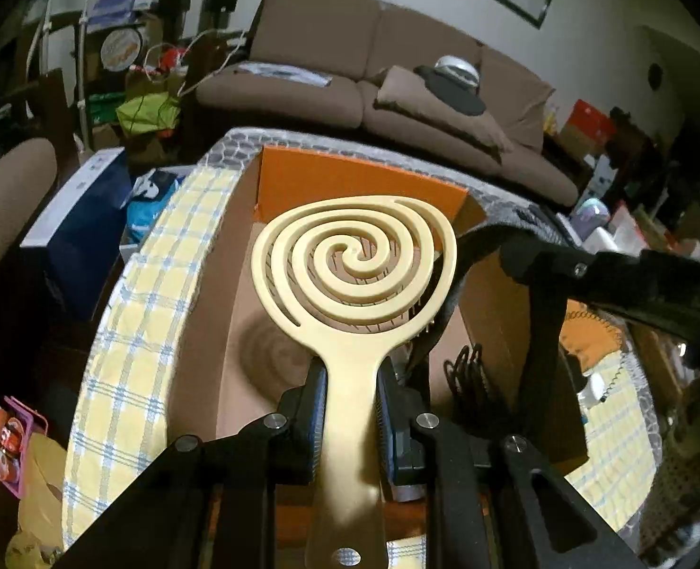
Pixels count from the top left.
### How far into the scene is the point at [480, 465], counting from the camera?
6.3 cm

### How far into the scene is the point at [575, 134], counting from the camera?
149.0 cm

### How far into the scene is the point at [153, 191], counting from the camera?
64.1 cm

